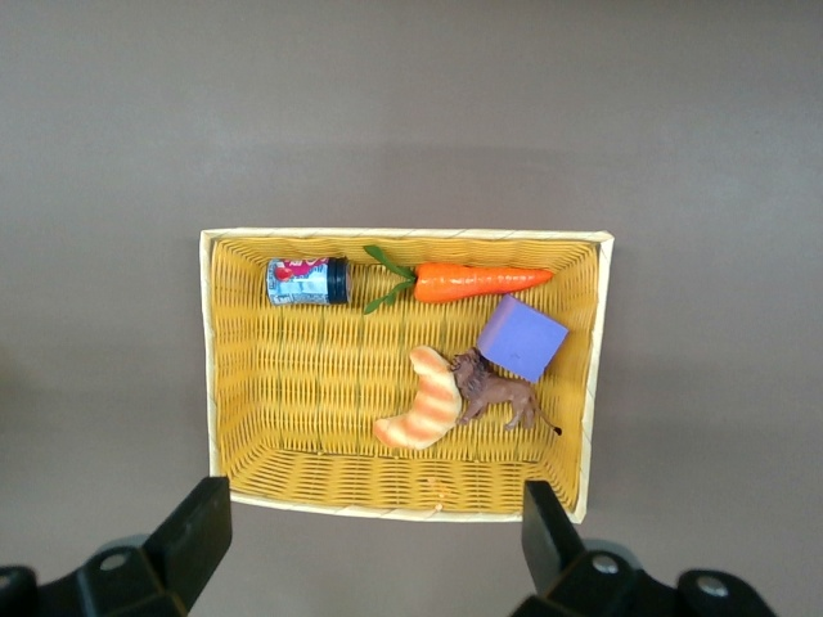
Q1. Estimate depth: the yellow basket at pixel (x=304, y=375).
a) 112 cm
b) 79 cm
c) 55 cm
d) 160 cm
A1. c) 55 cm

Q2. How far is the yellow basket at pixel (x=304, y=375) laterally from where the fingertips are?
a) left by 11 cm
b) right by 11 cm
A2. a) left by 11 cm

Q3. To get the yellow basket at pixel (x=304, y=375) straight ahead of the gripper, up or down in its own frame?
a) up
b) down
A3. b) down

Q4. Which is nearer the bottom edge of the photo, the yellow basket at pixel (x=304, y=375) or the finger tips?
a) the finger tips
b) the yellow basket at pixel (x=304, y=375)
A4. a) the finger tips

